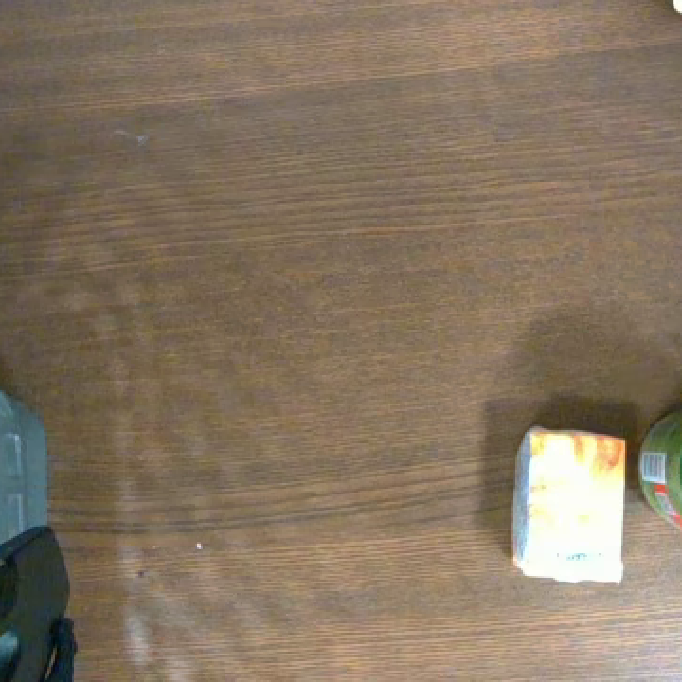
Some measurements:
Looking at the image, how far left or right of the fingertips is the package at [569, 504]?
(A) right: 3.9 inches (B) left: 3.9 inches

(A)

How far to go forward till I'm level with the package at [569, 504]?
(A) 7.0 inches (B) 1.8 inches (C) 3.5 inches (D) 0.9 inches

(A)

